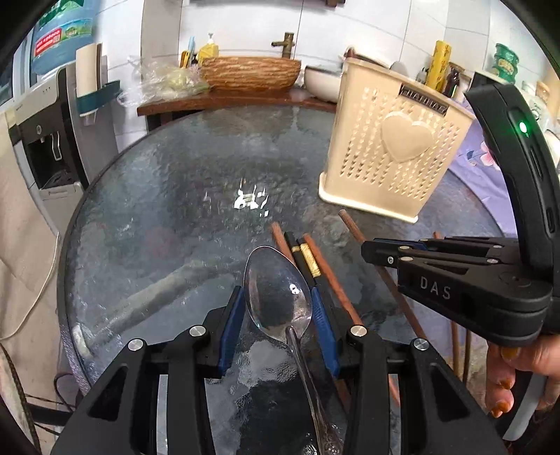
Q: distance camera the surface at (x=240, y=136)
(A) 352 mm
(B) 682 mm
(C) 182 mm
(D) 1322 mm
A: (A)
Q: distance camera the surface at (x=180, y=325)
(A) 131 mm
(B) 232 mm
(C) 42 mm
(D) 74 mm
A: (A)
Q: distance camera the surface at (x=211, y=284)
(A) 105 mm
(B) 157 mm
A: (B)
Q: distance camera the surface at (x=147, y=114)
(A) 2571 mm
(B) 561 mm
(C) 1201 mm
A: (B)
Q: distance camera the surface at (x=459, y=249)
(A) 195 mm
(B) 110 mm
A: (B)
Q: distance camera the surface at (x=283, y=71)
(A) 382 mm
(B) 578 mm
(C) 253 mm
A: (B)
